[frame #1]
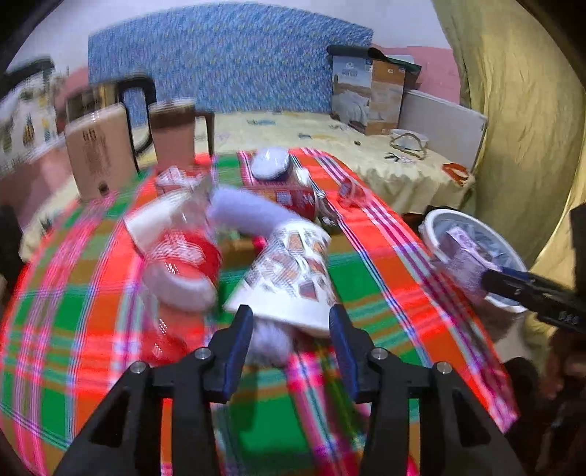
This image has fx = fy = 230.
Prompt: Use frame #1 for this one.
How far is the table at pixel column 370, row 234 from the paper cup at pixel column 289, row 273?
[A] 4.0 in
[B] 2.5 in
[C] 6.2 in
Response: [C] 6.2 in

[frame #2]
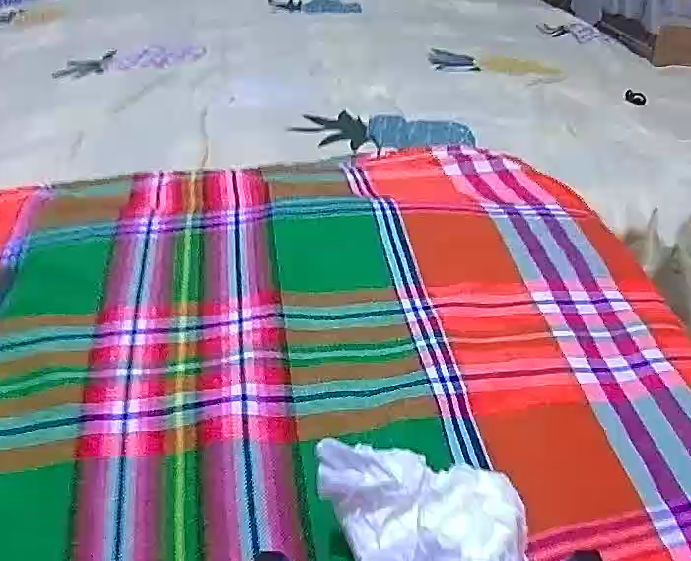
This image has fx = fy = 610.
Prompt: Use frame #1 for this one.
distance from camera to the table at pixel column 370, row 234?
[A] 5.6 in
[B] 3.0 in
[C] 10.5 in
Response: [C] 10.5 in

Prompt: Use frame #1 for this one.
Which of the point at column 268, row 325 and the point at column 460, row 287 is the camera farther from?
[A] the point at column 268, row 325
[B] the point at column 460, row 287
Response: [B] the point at column 460, row 287

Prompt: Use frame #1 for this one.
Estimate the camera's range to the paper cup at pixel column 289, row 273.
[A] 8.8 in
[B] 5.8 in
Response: [B] 5.8 in

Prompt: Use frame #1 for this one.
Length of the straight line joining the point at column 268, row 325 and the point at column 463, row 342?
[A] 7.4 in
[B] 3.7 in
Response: [A] 7.4 in

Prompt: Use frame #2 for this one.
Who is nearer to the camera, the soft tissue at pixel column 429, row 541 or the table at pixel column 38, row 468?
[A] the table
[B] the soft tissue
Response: [B] the soft tissue

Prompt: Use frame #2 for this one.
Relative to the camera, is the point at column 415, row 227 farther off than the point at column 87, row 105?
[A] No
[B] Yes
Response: [A] No

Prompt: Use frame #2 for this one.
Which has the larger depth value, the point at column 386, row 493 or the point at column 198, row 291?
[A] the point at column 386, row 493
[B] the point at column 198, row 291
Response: [B] the point at column 198, row 291

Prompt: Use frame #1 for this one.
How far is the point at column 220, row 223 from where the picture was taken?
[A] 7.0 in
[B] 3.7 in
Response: [A] 7.0 in

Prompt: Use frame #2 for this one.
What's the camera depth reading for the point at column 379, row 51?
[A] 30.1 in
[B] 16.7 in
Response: [A] 30.1 in

